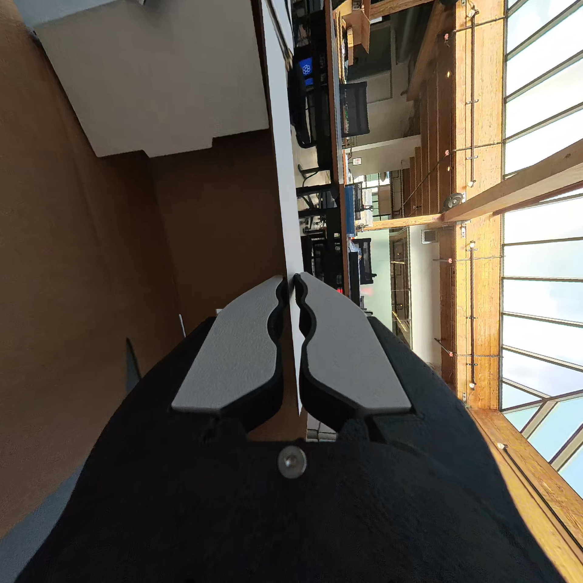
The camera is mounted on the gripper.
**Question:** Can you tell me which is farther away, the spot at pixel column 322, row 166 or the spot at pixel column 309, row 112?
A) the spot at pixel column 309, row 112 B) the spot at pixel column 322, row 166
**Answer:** A)

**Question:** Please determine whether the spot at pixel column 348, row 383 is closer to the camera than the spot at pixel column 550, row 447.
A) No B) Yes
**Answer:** B)

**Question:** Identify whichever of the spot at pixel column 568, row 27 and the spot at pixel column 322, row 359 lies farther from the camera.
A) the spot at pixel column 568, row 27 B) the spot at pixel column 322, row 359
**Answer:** A)

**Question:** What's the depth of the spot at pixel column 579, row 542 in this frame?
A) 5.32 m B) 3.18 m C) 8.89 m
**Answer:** B)

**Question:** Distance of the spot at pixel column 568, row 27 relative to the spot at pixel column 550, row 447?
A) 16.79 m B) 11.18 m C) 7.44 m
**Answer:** C)

